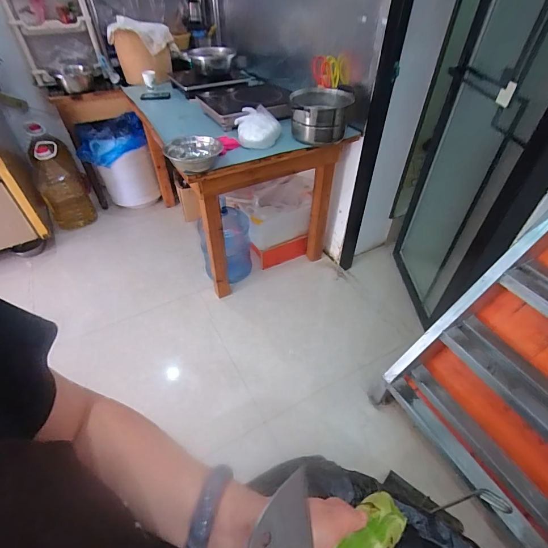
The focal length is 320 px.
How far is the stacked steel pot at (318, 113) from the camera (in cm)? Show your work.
Edge pixels: (289, 102), (354, 102)
Real span: about 27.6 cm
Span in pixels = 354 - 289 = 65 px
Depth = focal length * real span / span in pixels = 320 * 27.6 / 65 = 135.9 cm
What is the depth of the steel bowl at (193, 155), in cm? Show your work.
Edge pixels: (163, 151), (222, 151)
Real span: about 21.8 cm
Span in pixels = 222 - 163 = 59 px
Depth = focal length * real span / span in pixels = 320 * 21.8 / 59 = 118.2 cm
